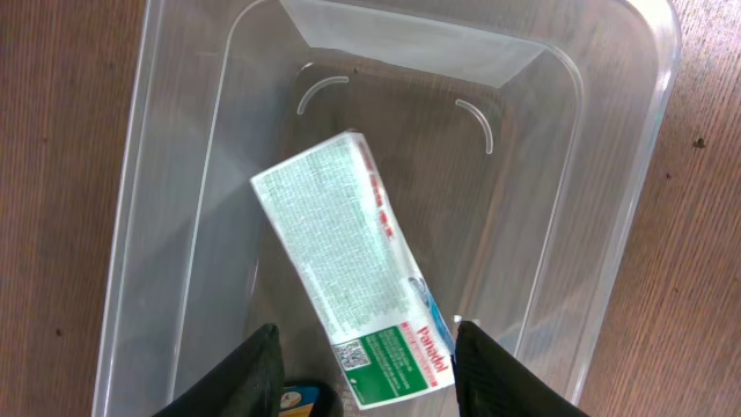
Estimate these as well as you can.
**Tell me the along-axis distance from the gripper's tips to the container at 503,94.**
12.2 centimetres

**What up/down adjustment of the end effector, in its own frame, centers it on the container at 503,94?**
4.1 centimetres up

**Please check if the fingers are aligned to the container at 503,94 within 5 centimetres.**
No

